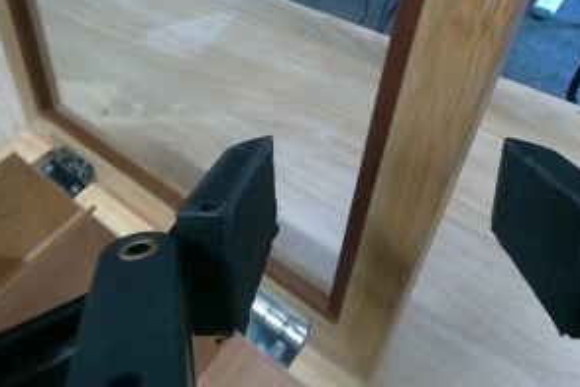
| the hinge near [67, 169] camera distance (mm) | 220 |
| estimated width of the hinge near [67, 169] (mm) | 19 |
